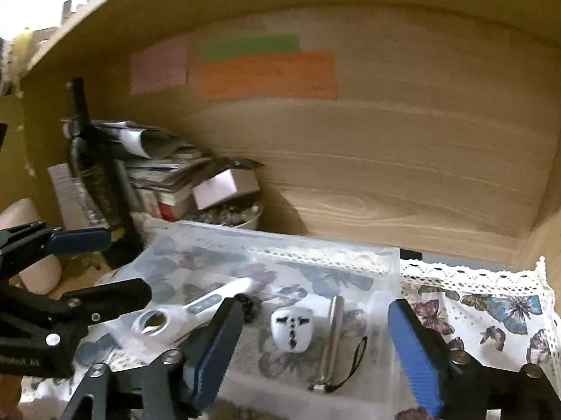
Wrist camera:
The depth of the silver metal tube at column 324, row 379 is 20.5 cm.
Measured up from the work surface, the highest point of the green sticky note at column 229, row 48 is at 28.5 cm.
